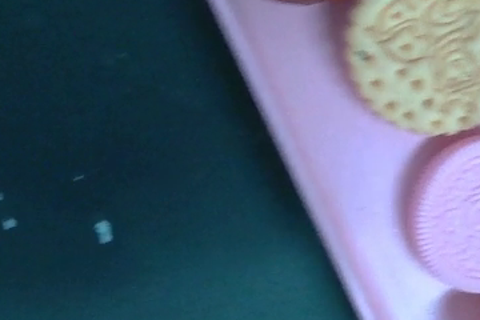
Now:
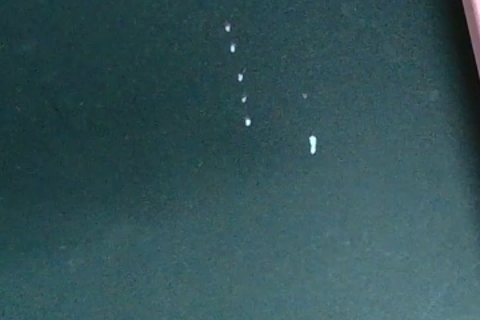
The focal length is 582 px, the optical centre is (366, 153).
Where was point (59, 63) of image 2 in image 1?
out of view
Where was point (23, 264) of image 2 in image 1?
out of view
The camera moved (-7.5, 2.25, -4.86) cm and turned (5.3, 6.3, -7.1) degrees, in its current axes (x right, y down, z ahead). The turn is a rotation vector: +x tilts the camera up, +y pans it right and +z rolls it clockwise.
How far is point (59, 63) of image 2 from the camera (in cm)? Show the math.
Same point in image 1: out of view, so can't triangulate
Estimated depth ≈ 14.6 cm
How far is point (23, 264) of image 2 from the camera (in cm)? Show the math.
Same point in image 1: out of view, so can't triangulate
Estimated depth ≈ 14.6 cm
